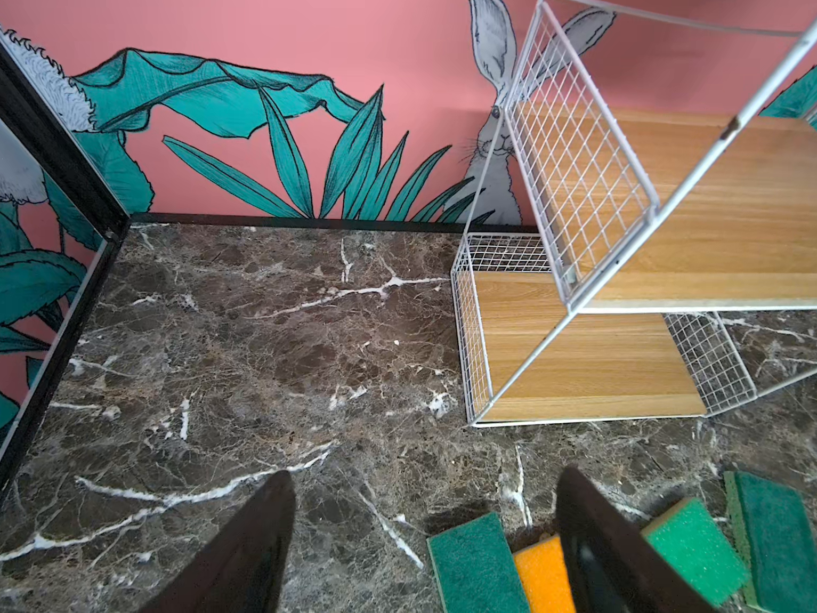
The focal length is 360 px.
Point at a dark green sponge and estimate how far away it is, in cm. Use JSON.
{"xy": [775, 545], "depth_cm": 36.1}
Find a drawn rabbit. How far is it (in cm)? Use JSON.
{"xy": [494, 47], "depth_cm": 39.5}
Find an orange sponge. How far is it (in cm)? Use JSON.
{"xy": [537, 561], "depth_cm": 32.9}
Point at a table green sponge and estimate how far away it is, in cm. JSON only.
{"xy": [683, 534], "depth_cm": 35.6}
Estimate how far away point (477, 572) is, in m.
0.318
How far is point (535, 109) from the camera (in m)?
0.306
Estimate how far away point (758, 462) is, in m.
0.426
